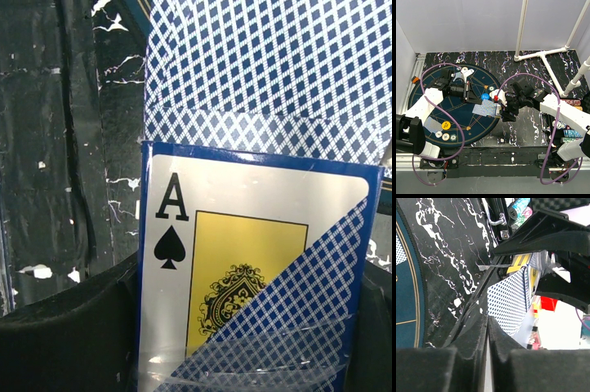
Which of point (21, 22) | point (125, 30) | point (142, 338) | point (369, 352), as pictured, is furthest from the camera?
point (21, 22)

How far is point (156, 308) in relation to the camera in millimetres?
104

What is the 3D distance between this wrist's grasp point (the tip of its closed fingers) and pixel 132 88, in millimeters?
192

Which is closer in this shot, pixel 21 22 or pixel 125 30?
pixel 125 30

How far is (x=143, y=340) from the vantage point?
0.105 metres

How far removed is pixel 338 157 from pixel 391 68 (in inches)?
1.02

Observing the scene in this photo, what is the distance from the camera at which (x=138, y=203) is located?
0.973 feet

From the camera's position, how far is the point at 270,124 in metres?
0.091

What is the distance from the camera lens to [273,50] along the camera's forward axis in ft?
0.294

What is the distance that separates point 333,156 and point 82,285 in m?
0.075

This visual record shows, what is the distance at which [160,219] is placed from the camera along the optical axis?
0.330ft

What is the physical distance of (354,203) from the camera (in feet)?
0.285

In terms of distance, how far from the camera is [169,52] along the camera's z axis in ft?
0.319

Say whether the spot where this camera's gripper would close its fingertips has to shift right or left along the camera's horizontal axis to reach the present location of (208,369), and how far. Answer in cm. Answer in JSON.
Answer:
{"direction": "left", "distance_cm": 1.7}

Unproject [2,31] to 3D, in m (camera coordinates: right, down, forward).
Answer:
(-0.154, -0.133, 0.311)

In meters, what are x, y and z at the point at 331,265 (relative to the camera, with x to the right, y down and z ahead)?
(0.036, 0.019, 0.090)

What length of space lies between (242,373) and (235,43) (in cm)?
9.0

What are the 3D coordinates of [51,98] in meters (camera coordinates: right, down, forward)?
(-0.116, -0.080, 0.309)

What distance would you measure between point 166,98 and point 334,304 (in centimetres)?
7.2

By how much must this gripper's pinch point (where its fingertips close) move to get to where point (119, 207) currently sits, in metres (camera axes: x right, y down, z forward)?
(-0.082, -0.011, 0.155)

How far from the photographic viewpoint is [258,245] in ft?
0.312

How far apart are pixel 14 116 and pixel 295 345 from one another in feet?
0.987

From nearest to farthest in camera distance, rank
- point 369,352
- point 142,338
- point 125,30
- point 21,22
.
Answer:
1. point 369,352
2. point 142,338
3. point 125,30
4. point 21,22

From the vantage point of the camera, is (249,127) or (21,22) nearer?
(249,127)

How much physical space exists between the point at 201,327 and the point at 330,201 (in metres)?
0.050

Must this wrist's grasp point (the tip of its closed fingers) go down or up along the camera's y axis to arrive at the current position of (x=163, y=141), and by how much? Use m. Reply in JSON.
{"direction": "up", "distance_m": 0.035}
